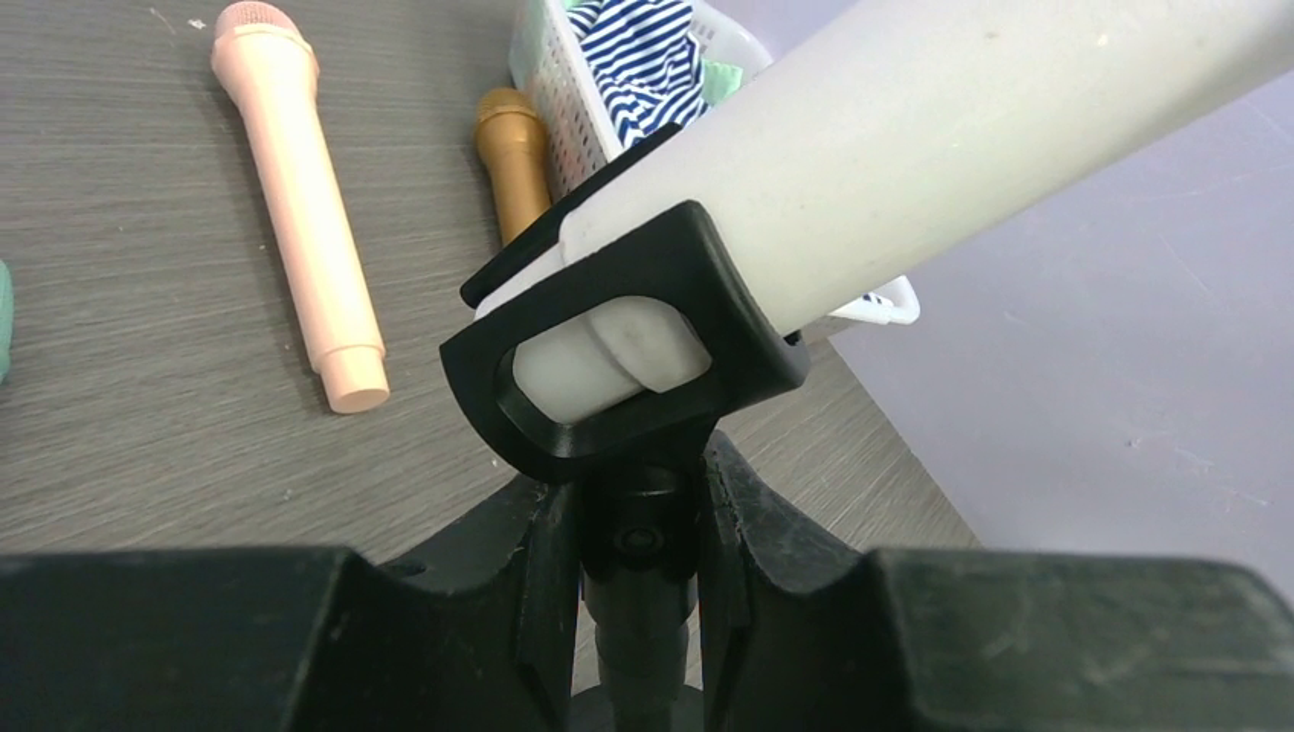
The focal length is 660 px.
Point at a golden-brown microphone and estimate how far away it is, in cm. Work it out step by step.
Position in the image: (510, 133)
Endpoints: (487, 170), (545, 154)
Apparent size = sqrt((545 - 487)^2 + (170 - 154)^2) = 60 px
Physical size: about 3.8 cm
Depth = focal length * physical size / apparent size = 660 * 3.8 / 60 = 41.8 cm
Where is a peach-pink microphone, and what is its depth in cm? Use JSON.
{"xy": [263, 54], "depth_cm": 32.8}
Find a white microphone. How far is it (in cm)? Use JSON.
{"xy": [945, 107], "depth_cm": 7.4}
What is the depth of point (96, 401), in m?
0.239
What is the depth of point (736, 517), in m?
0.095
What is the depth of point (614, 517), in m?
0.113
